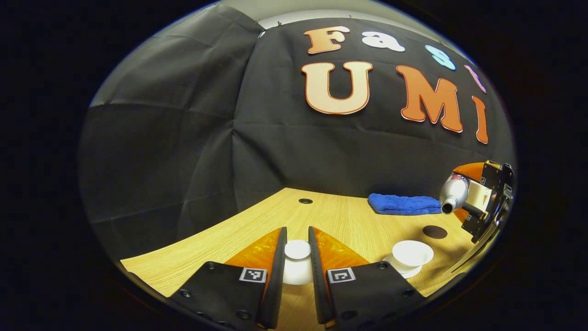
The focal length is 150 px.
Depth comparison of the spot at (342, 190) and the spot at (386, 251): the farther is the spot at (342, 190).
The spot at (342, 190) lies at a distance from the spot at (283, 185) of about 29.4 centimetres.
The vector from the spot at (386, 251) to the spot at (334, 252) has a length of 24.9 centimetres.
Relative to the camera, the spot at (283, 185) is deeper than the spot at (317, 153) by 9.8 centimetres.
